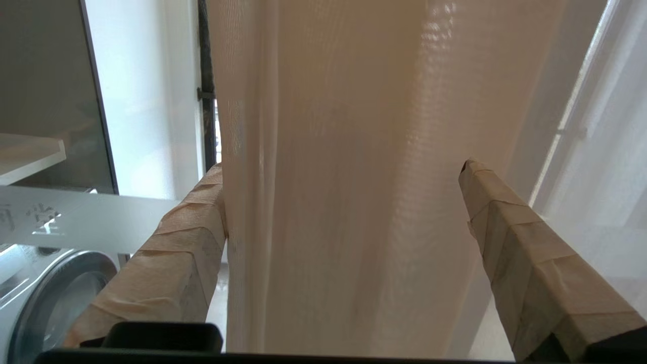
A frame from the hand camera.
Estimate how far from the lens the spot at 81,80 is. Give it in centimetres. around 104 cm
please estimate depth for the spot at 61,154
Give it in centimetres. around 102 cm
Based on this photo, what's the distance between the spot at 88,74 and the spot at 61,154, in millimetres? around 279 mm
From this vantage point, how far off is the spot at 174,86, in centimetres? around 153 cm
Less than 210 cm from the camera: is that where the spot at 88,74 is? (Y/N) Y
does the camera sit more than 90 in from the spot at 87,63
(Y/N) N
